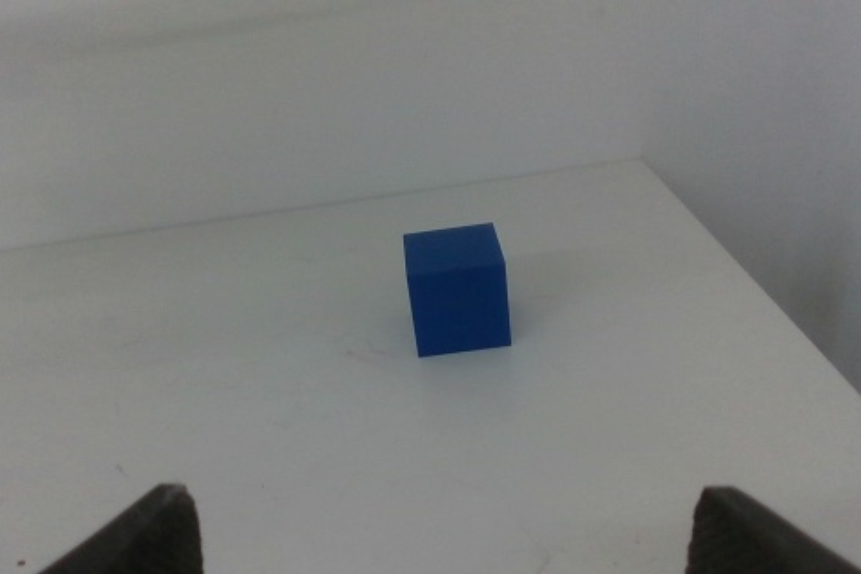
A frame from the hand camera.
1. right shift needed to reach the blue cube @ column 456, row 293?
Yes
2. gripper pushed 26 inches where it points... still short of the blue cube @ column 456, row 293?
No
